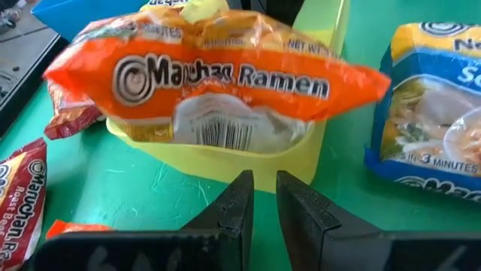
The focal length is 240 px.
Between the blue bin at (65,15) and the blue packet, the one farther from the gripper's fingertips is the blue bin.
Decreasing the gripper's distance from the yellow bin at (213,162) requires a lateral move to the left.
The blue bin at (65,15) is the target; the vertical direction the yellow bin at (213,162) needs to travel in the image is up.
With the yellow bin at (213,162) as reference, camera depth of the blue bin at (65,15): farther.
